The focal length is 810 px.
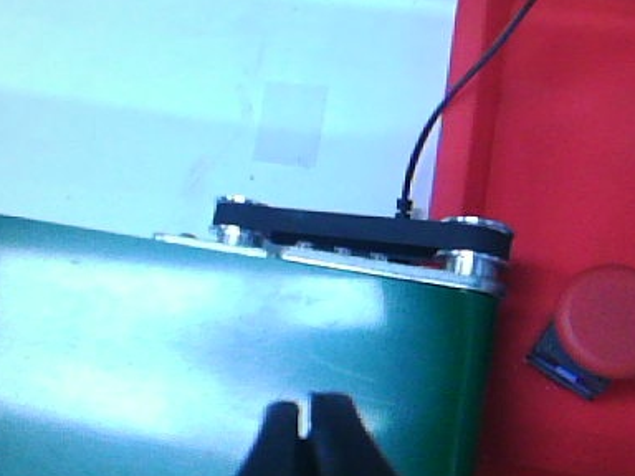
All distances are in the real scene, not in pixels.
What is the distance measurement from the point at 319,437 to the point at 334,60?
1.006 ft

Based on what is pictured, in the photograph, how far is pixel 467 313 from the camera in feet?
0.917

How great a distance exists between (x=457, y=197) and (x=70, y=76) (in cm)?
20.1

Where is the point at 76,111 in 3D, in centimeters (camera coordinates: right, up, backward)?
(-11.7, 6.1, -39.4)

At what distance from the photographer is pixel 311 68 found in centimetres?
38.6

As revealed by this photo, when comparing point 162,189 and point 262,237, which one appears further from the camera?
point 162,189

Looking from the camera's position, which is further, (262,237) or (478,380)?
(262,237)

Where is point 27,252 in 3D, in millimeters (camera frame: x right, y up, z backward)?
(-108, -5, -303)

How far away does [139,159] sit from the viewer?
1.260 feet

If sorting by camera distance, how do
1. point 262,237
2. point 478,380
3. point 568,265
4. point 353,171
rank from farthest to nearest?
point 353,171 → point 568,265 → point 262,237 → point 478,380

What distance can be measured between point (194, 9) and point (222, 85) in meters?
0.044

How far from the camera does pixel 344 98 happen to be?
38.0 cm

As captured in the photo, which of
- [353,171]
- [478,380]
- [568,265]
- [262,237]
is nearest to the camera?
[478,380]

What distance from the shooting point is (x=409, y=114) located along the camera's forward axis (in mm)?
374

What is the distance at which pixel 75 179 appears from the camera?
1.263ft

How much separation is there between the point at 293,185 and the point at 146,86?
3.52 inches

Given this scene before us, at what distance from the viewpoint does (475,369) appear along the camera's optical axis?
27.6 centimetres

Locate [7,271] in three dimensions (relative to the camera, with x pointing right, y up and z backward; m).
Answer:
(-0.115, -0.013, -0.302)

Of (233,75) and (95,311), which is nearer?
(95,311)

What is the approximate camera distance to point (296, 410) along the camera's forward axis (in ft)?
0.361

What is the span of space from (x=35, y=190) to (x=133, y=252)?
0.113 meters

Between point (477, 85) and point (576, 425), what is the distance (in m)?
0.144

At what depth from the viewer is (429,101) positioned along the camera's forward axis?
0.375 metres
